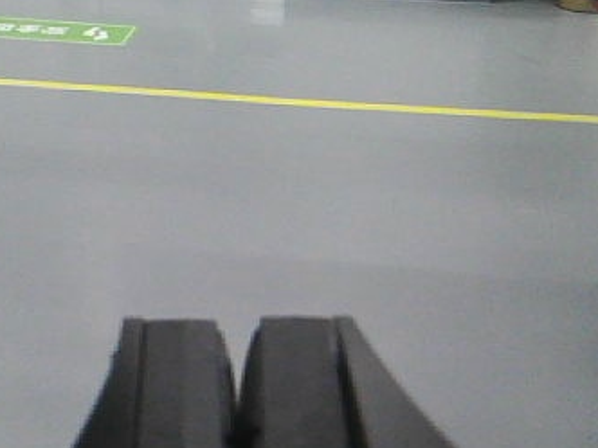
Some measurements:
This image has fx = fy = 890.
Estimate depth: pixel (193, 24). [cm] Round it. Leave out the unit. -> 350
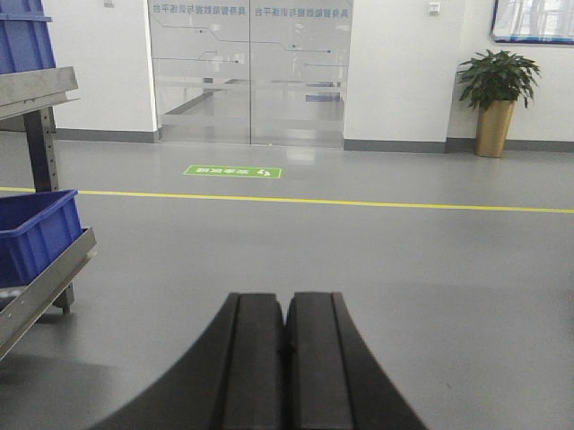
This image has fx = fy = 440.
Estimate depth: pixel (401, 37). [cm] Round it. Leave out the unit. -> 388
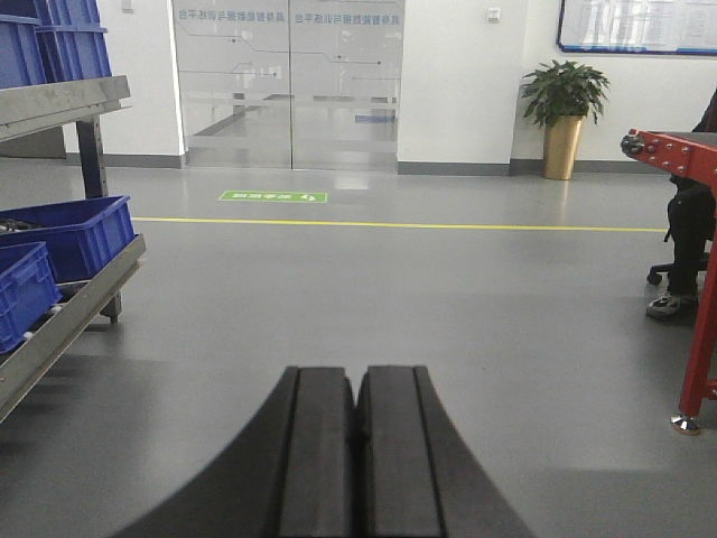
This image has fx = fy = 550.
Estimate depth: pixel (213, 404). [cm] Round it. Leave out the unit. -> 164
